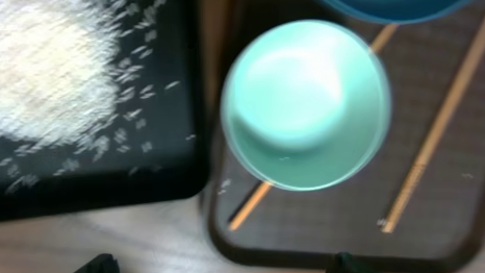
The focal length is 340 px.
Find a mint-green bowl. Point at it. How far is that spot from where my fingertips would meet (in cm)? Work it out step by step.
Where the fingertips would meet: at (217, 271), depth ≈ 9.5 cm
Mint-green bowl: at (307, 105), depth ≈ 28.6 cm
Ahead = object depth - fingertip depth = 28.6 - 9.5 = 19.1 cm
Right of the fingertips ≈ 7.4 cm
Down from the fingertips ≈ -7.3 cm
Total distance = √(ahead² + right² + down²) = √(19.1² + 7.4² + (-7.3)²) = 21.7 cm
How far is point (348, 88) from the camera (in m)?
0.273
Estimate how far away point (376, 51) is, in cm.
29.6
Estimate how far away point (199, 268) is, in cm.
30.9
